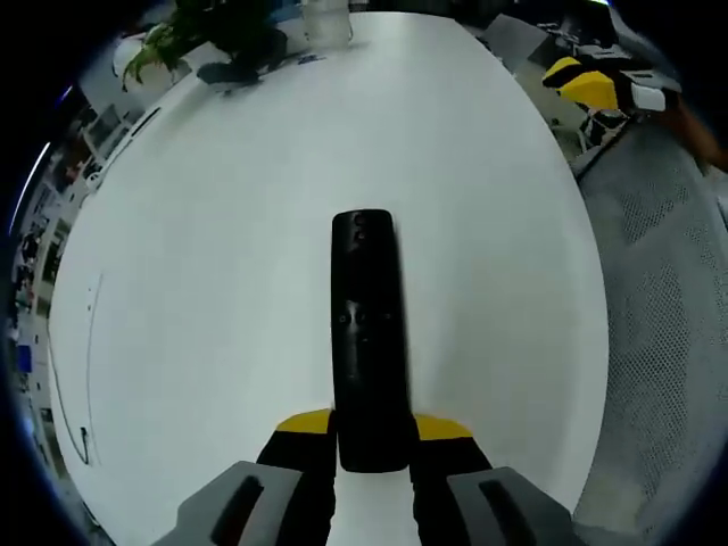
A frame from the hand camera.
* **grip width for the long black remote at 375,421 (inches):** 1.4
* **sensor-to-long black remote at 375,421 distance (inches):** 4.0
